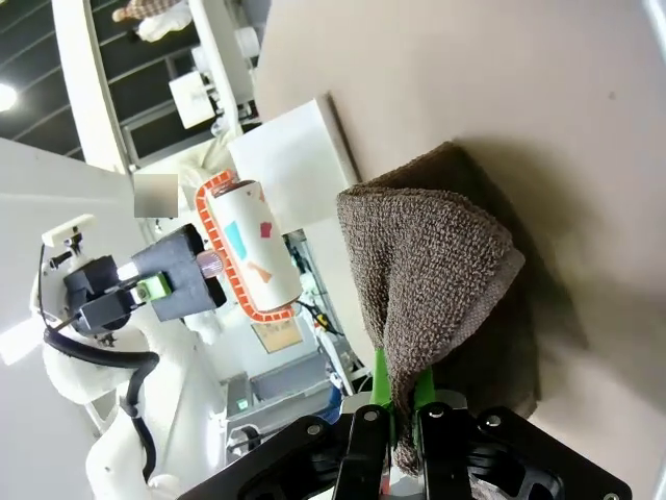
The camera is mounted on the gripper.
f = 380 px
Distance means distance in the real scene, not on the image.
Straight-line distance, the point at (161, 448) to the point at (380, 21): three hundred sixty-two centimetres.
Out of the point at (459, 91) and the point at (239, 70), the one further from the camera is the point at (239, 70).
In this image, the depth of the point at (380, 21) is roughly eighteen centimetres.
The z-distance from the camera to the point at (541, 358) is sixteen centimetres.
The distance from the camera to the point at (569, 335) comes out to thirteen centimetres.
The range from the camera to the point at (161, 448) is two hundred ninety-one centimetres.
